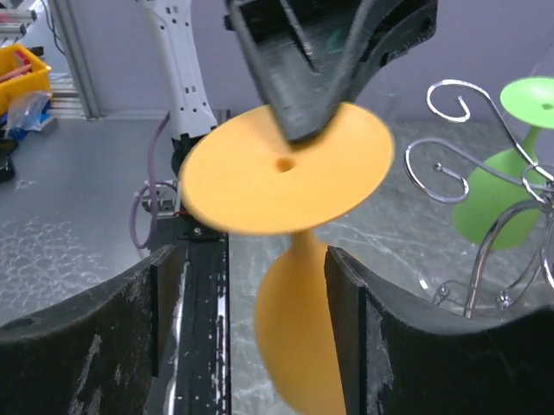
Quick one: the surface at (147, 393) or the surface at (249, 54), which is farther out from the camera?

the surface at (249, 54)

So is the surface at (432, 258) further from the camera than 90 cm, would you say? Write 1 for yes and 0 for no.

0

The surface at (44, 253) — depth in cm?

56.8 cm

